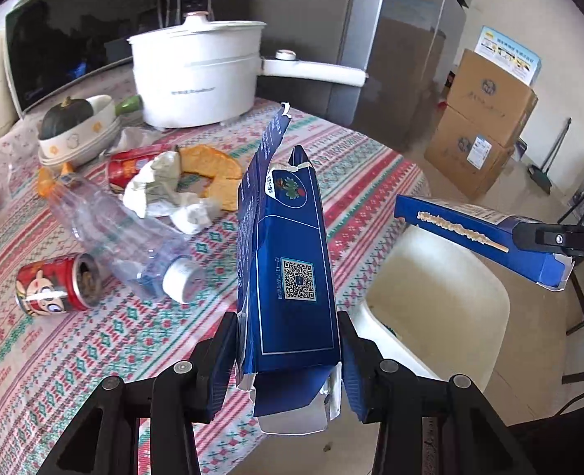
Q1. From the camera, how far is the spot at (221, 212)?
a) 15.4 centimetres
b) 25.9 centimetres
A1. b)

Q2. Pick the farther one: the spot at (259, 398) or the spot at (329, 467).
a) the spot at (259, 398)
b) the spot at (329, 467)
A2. b)

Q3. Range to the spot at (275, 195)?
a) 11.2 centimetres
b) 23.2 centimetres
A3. a)

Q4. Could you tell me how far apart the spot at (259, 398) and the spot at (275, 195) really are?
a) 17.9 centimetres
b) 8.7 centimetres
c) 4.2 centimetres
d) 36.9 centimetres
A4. b)

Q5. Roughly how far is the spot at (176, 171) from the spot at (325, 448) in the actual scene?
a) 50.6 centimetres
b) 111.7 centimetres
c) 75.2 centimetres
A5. a)

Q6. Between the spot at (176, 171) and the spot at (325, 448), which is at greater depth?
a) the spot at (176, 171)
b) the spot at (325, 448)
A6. b)

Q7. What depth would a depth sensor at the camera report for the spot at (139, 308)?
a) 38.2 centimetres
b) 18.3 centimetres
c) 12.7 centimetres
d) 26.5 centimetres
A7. b)

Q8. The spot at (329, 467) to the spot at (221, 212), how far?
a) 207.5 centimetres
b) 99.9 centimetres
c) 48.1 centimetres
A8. c)

